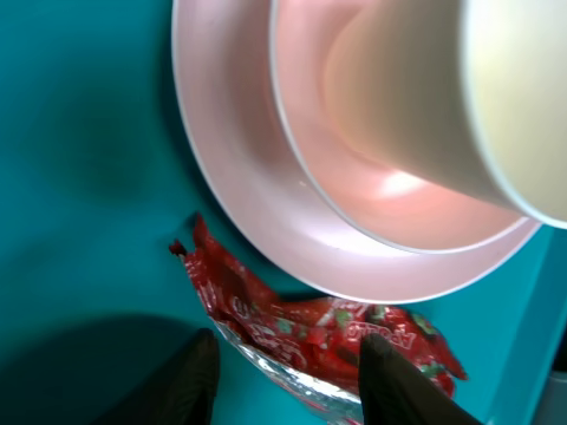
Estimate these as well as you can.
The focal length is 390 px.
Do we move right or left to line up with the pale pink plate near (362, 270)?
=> right
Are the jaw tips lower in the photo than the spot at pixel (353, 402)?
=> no
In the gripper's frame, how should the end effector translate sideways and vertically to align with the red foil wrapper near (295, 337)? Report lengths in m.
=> right 0.003 and down 0.028
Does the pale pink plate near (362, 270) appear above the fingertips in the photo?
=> yes
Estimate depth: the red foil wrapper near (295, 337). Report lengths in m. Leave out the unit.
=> 0.138
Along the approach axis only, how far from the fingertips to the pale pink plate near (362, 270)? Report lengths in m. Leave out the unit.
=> 0.061
